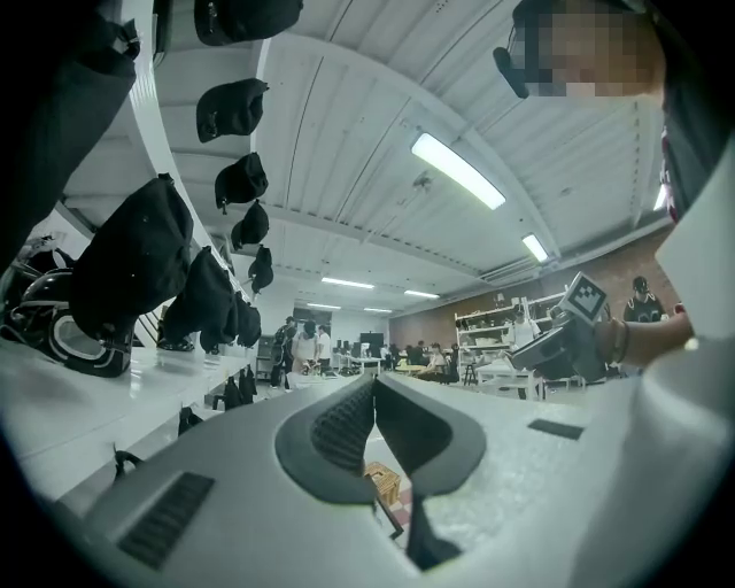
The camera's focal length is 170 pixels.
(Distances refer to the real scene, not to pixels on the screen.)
**Question:** need distance pixel <308, 340> to pixel <510, 214>
A rough figure will do.
**Answer:** roughly 3.5m

**Question:** need distance pixel <300, 252> to pixel <500, 346>
A rough figure will do.
**Answer:** roughly 4.9m

**Question:** need distance pixel <307, 178> to pixel <456, 320>
A rough figure will do.
**Answer:** roughly 4.6m

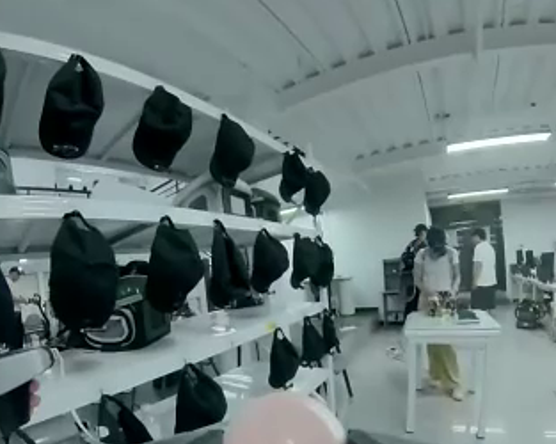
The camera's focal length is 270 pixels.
**Question:** need distance pixel <185, 366> to pixel <434, 118>
A rough figure will do.
**Answer:** roughly 3.5m

**Question:** need distance pixel <317, 299> to pixel <475, 118>
A rough figure will do.
**Answer:** roughly 3.1m

**Question:** need distance pixel <286, 91> to pixel <395, 240>
A rough figure will do.
**Answer:** roughly 3.2m

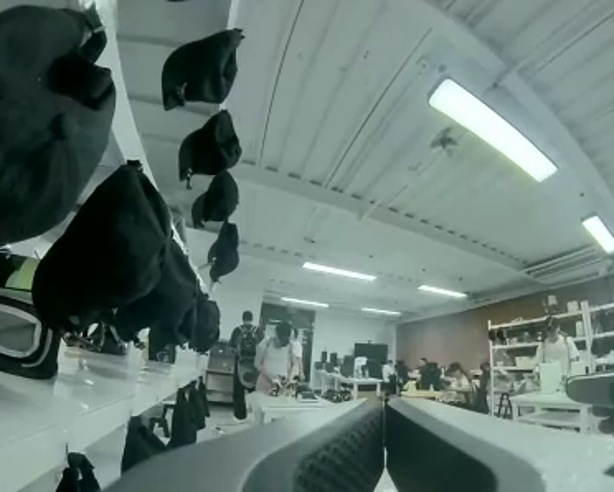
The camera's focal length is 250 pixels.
**Question:** need distance pixel <420, 390> to pixel <486, 253>
A rough figure will do.
**Answer:** roughly 2.3m

**Question:** need distance pixel <377, 207> to pixel <535, 78>
A rough figure will do.
**Answer:** roughly 2.0m

**Question:** need distance pixel <296, 296> to pixel <325, 108>
A rough figure will do.
**Answer:** roughly 3.7m

